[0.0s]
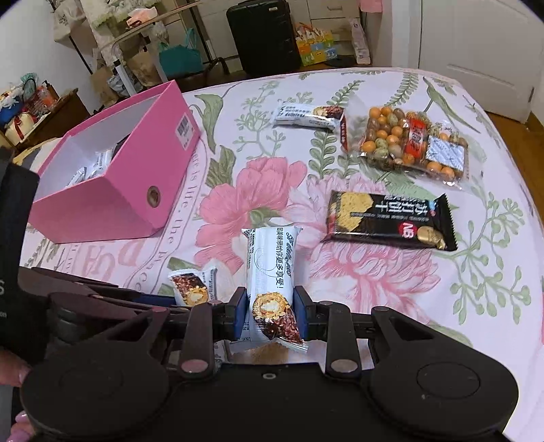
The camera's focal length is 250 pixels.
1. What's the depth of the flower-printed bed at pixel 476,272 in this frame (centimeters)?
17.1 cm
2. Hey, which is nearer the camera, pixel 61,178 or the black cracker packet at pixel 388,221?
the black cracker packet at pixel 388,221
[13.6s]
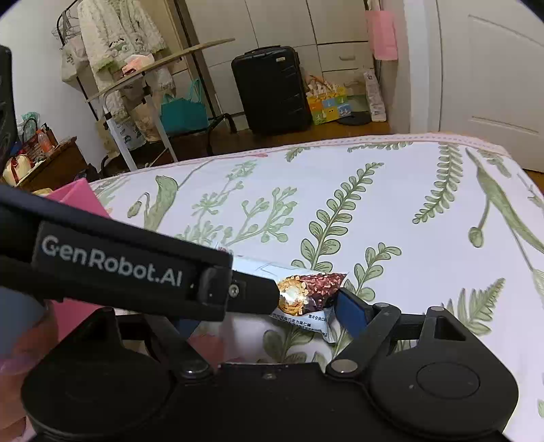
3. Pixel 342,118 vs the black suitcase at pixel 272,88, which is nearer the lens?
the black suitcase at pixel 272,88
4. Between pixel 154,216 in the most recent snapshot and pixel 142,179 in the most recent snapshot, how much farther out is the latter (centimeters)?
12.1 cm
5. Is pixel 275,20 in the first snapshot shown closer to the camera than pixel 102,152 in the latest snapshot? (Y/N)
Y
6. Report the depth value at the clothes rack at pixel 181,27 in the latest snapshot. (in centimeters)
114.9 cm
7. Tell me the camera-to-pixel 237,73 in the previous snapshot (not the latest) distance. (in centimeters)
150.2 cm
